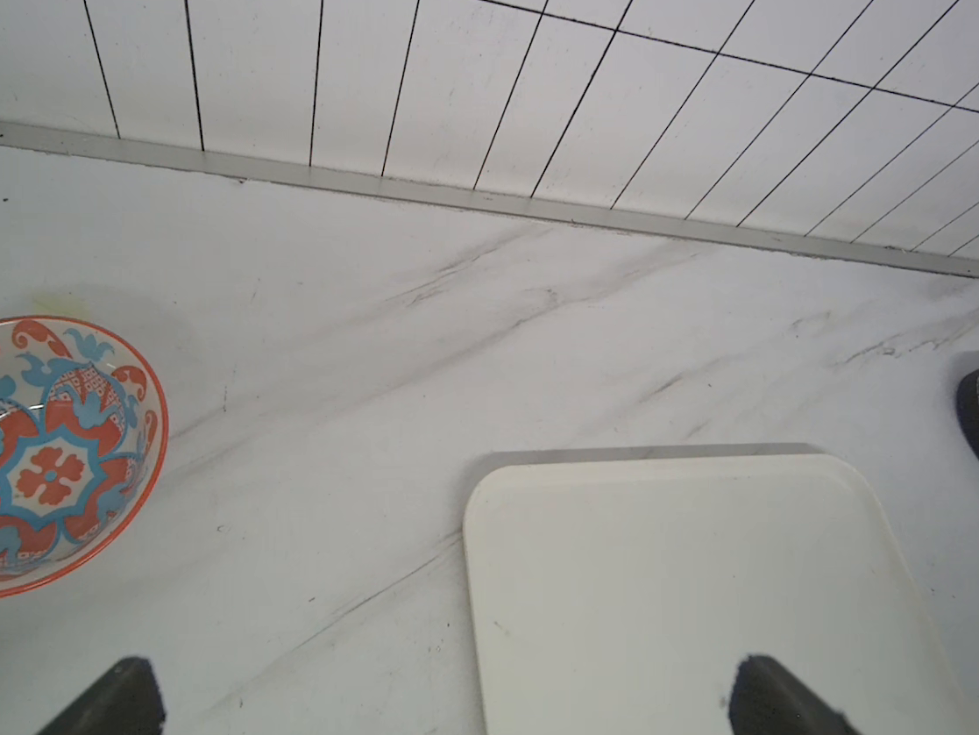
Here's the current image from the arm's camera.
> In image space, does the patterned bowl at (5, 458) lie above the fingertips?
Yes.
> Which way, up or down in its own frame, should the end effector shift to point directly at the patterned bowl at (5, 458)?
It's down.
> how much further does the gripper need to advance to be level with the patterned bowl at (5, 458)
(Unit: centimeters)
About 17.2 centimeters.
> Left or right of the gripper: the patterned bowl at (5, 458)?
The patterned bowl at (5, 458)? left.
